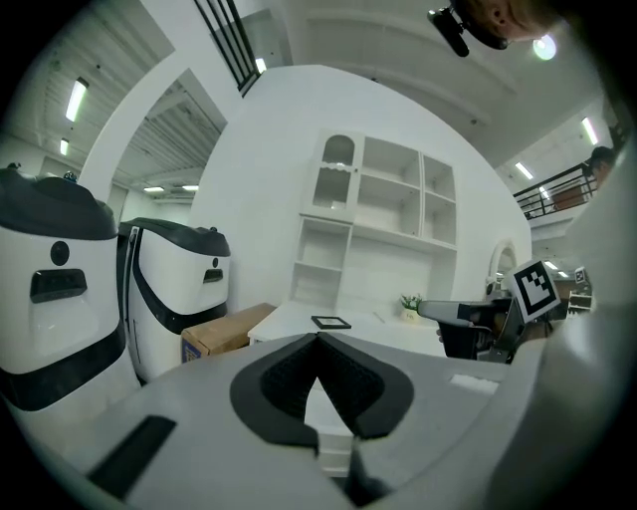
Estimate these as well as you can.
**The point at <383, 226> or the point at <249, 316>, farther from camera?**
point at <383, 226>

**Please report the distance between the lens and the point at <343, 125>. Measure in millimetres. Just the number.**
1114

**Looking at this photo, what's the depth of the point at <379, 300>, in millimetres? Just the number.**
991

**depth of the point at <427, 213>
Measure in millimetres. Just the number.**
1012

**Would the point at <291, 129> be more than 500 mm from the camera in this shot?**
Yes

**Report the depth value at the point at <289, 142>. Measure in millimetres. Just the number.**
1134

